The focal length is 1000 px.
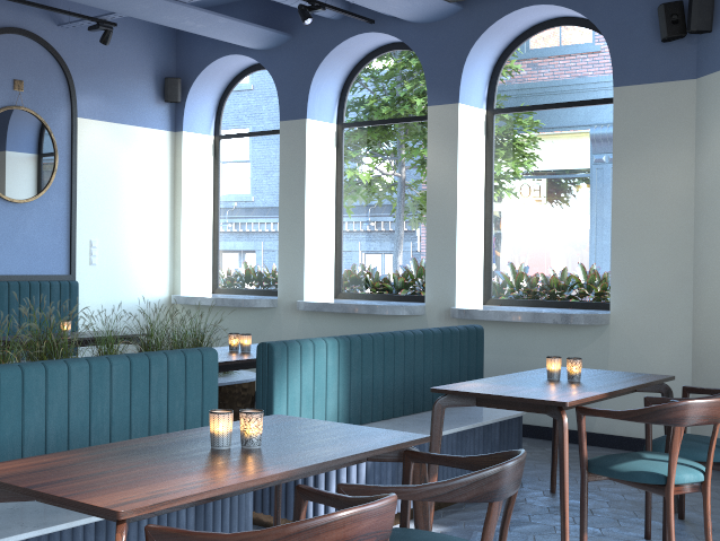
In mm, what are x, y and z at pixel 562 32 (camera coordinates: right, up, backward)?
(1653, 1955, -8384)

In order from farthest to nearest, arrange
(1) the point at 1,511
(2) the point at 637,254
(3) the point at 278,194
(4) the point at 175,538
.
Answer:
(3) the point at 278,194 → (2) the point at 637,254 → (1) the point at 1,511 → (4) the point at 175,538

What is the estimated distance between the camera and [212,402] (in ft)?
15.1

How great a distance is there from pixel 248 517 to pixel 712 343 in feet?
13.3

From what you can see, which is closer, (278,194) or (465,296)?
(465,296)

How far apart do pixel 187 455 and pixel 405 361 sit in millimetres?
3013

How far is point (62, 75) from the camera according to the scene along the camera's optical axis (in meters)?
9.04

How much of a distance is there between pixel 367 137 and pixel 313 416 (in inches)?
185

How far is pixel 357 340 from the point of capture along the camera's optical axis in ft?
18.2

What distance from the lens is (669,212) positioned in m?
7.39

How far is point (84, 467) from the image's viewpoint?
2846 millimetres

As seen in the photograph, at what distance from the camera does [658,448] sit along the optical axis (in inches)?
201

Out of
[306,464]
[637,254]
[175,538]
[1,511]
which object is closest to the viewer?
[175,538]

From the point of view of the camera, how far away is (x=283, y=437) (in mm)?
3418

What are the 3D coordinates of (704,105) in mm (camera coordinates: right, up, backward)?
(2379, 1143, -7171)

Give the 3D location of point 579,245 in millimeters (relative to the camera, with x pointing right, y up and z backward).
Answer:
(1769, 202, -8295)

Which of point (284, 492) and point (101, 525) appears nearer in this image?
point (101, 525)

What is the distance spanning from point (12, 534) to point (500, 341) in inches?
214

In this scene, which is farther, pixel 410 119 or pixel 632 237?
pixel 410 119

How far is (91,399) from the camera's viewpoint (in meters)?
4.00

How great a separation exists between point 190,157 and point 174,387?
20.4 feet

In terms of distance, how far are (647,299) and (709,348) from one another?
23.5 inches

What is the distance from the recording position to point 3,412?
3.65m
